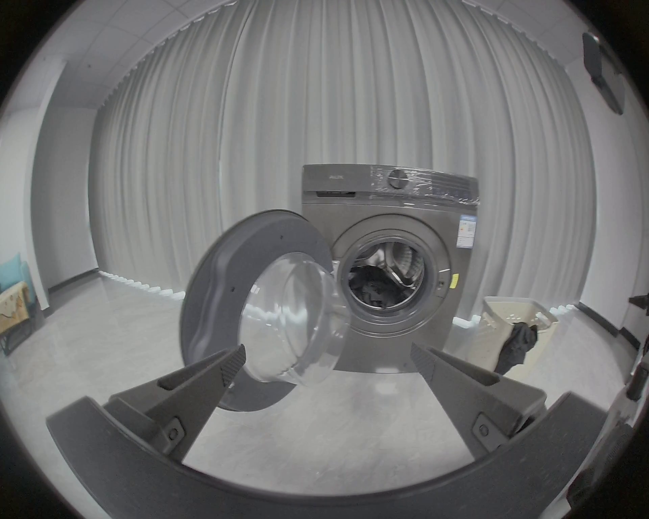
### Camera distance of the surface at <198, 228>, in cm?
107.9cm.

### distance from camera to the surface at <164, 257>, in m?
1.197m.

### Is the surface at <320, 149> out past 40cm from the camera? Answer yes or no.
Yes.

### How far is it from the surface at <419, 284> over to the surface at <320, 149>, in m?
0.862m.

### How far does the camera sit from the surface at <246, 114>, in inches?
32.4in.

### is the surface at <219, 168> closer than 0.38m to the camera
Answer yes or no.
No.

